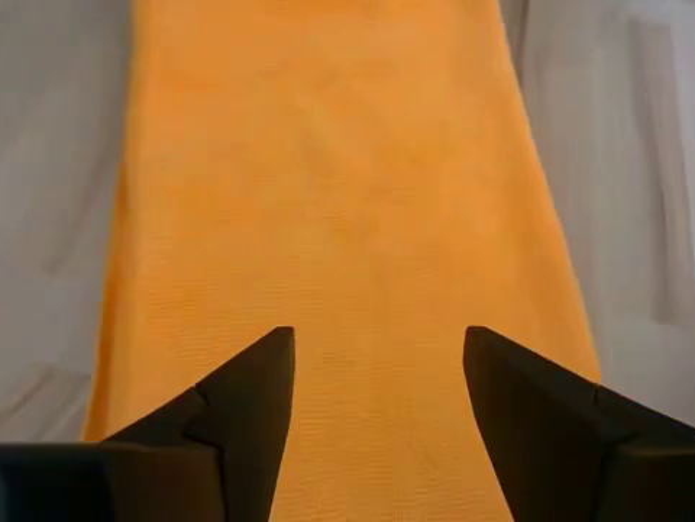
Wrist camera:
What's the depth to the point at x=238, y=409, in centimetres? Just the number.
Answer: 6.6
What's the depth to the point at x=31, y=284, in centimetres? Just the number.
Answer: 18.2
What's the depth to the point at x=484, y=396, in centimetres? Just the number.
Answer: 9.4
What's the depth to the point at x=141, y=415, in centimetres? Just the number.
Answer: 16.8
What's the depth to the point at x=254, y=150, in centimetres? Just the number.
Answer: 21.7
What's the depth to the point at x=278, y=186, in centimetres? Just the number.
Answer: 21.2
